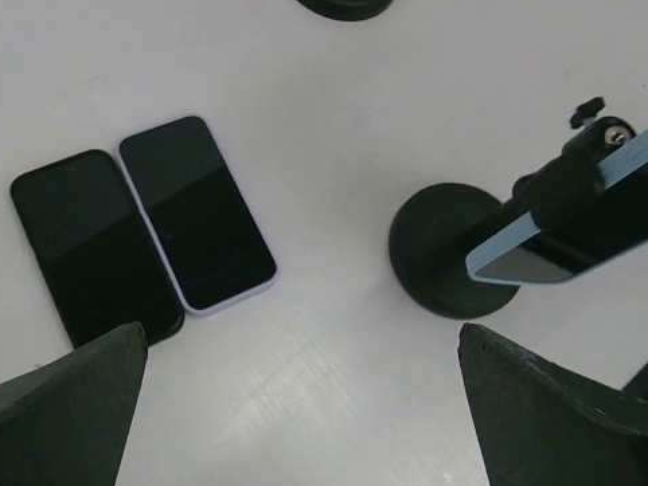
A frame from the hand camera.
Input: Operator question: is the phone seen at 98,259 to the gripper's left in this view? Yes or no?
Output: Yes
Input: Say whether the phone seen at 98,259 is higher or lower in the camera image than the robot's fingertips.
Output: Higher
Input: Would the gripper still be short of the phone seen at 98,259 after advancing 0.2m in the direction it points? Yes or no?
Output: No
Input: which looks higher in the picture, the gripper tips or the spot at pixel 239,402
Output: The gripper tips
